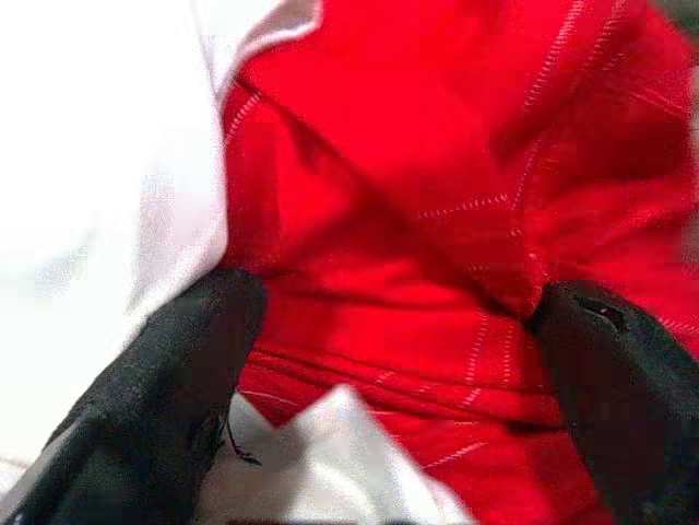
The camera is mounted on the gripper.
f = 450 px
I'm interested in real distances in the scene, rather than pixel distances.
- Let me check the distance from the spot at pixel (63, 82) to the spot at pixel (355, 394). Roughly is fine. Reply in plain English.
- Around 0.09 meters, point to point.
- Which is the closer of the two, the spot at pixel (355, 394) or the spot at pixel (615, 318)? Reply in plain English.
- Should be the spot at pixel (615, 318).
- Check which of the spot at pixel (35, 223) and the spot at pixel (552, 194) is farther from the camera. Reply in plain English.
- The spot at pixel (552, 194) lies farther out.
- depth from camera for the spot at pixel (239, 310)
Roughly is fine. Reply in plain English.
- Around 0.09 meters.
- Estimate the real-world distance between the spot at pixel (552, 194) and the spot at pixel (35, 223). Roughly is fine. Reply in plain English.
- I'd say 0.11 meters.
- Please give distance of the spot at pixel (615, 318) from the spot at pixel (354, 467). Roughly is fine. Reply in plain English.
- My estimate is 0.06 meters.
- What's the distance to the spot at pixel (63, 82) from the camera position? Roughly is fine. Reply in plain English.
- Approximately 0.08 meters.
